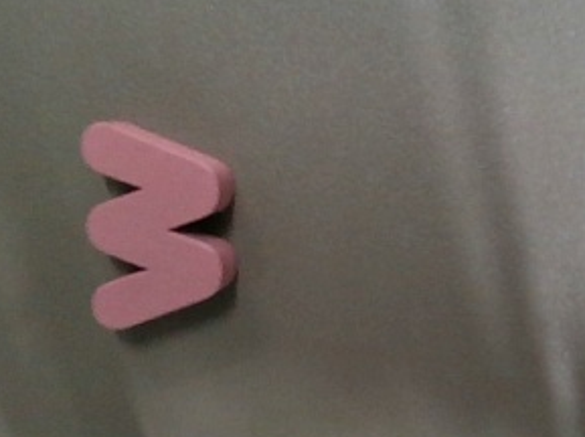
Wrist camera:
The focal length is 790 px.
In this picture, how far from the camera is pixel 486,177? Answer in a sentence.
Pixel 486,177 sits about 0.130 m away.
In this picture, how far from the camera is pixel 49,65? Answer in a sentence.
Pixel 49,65 sits about 0.149 m away.
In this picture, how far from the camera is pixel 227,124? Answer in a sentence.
Pixel 227,124 sits about 0.141 m away.
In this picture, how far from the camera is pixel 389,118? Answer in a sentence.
Pixel 389,118 sits about 0.133 m away.
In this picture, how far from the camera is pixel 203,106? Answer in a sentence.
Pixel 203,106 sits about 0.142 m away.
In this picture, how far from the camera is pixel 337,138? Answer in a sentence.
Pixel 337,138 sits about 0.136 m away.
